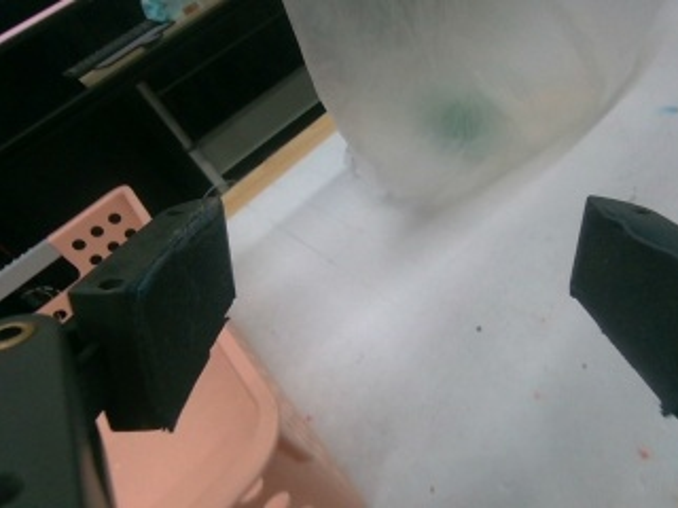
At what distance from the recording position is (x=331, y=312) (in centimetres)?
27.5

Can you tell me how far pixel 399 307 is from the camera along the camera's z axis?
25.2cm

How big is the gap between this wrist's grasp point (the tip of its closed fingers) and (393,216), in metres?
0.207

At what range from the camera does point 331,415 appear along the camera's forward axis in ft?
0.736

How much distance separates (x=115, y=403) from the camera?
0.077 metres

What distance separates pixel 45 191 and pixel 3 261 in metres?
0.284

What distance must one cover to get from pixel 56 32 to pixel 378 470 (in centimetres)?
161.7

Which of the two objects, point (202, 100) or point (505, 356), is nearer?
point (505, 356)

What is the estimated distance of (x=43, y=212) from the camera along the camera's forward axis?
164.0 cm

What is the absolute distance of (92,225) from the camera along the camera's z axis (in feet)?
1.132

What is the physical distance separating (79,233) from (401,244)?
0.230 metres

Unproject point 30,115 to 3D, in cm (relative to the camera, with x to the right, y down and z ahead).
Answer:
(-94.1, -42.7, 149.3)

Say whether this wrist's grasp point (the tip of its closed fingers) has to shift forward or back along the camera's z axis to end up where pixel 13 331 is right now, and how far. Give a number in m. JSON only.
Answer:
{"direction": "back", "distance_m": 0.035}

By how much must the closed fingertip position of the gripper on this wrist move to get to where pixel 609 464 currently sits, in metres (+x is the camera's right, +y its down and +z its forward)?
(0.081, 0.079, 0.046)

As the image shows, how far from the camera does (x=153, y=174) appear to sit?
1.647m

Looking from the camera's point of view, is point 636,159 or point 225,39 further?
point 225,39

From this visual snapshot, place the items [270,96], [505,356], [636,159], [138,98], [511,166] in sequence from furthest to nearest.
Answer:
[270,96] → [138,98] → [511,166] → [636,159] → [505,356]

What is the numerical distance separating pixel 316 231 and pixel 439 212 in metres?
0.097

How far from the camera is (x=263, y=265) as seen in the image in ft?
1.132

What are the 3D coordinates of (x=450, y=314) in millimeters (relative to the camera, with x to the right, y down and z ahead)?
(57, 31, 232)

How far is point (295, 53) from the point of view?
68.03 inches

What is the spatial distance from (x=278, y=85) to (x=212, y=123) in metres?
0.285

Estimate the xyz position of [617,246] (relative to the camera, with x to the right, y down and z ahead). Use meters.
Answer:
(0.055, -0.001, 0.086)

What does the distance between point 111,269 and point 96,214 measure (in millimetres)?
299

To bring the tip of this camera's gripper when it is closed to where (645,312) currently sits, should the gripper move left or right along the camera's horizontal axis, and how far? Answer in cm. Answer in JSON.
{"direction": "right", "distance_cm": 4.2}

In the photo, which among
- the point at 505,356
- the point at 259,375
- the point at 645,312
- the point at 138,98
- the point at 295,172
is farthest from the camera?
the point at 138,98

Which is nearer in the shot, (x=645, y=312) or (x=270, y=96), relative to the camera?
(x=645, y=312)
